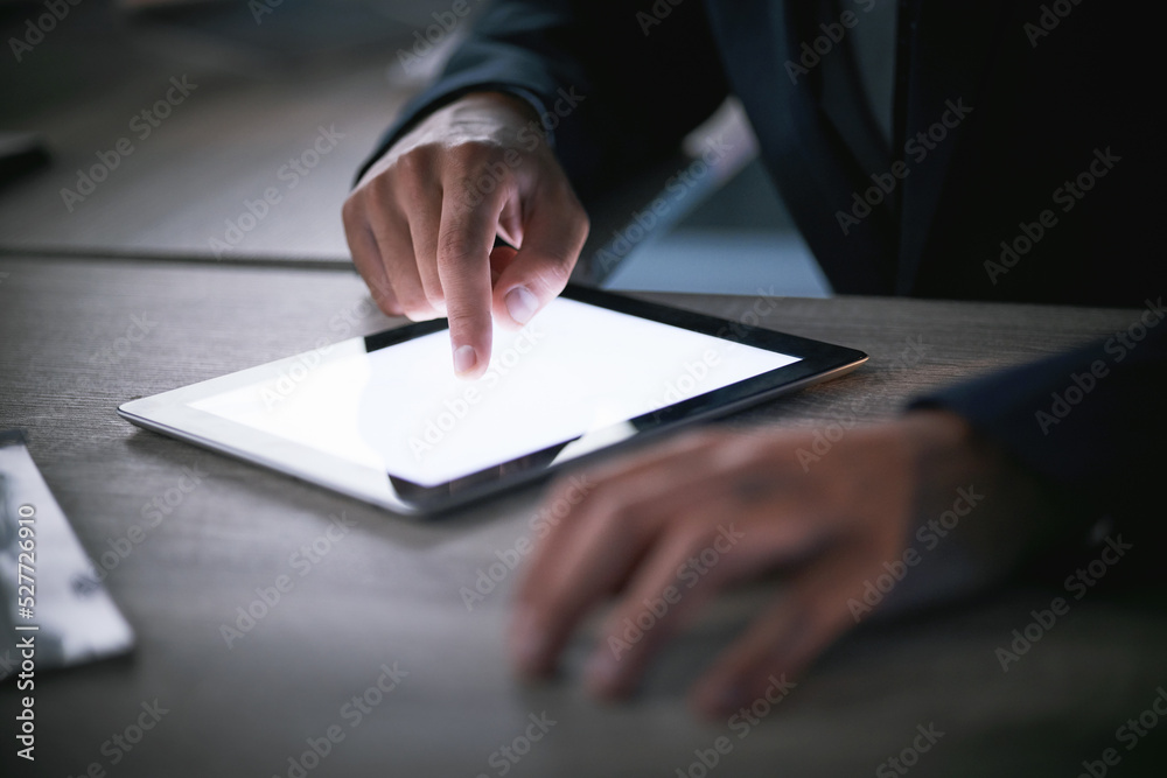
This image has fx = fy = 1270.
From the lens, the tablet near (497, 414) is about 48.6 cm away.
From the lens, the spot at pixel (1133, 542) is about 39.7 cm away.
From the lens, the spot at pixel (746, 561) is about 36.6 cm away.
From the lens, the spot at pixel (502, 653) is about 37.4 cm away.
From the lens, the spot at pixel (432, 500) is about 42.7 cm away.
